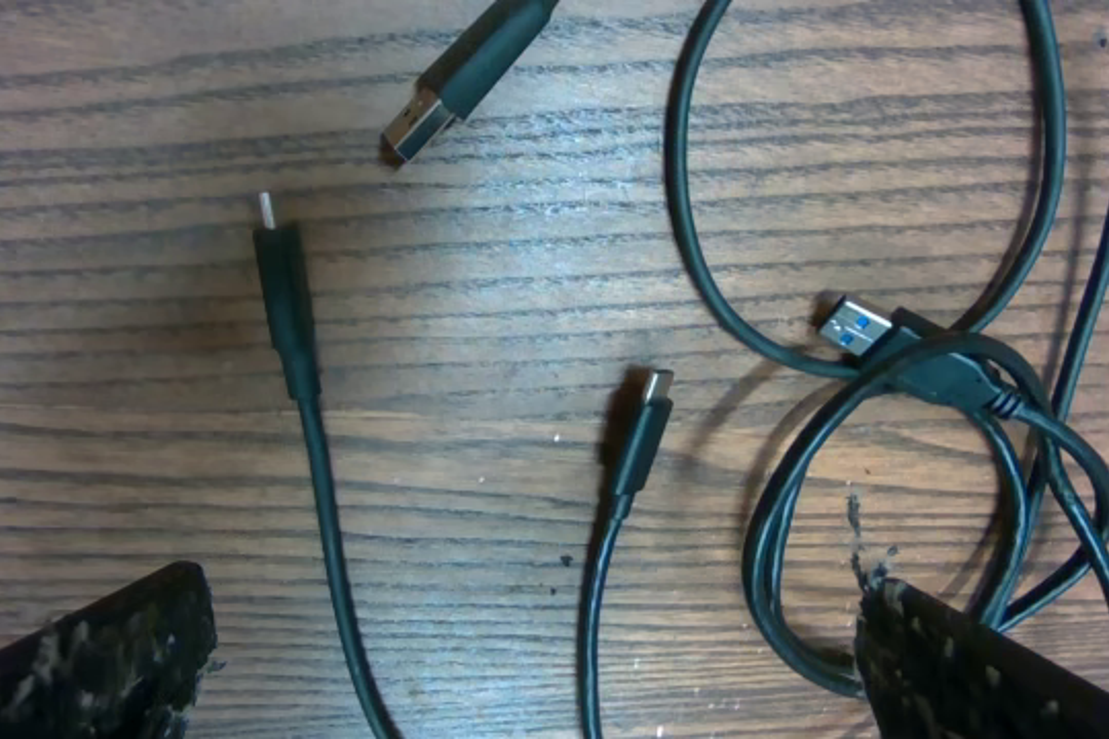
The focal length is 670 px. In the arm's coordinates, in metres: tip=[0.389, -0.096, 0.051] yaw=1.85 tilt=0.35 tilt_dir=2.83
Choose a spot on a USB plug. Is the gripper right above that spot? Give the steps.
USB plug: at (471, 64)
Where the gripper would land: (488, 476)
Error right in the image ≈ -0.005 m
Error up in the image ≈ 0.084 m
Image right, in the arm's axes = (cos(yaw), sin(yaw)) = (cos(1.85), sin(1.85)) = (-0.276, 0.961)
Image up, in the arm's axes = (-sin(yaw), cos(yaw)) = (-0.961, -0.276)
Move = error right × image right + error up × image up = -0.005 × (-0.276, 0.961) + 0.084 × (-0.961, -0.276) = (-0.079, -0.028) m
Goal = tip + move = (0.389, -0.096) + (-0.079, -0.028) = (0.310, -0.124) m
Length of the move = √((-0.079)² + (-0.028)²) = 0.084 m
Lined up (within 0.02 m)? 0.084 ≥ 0.02, so no
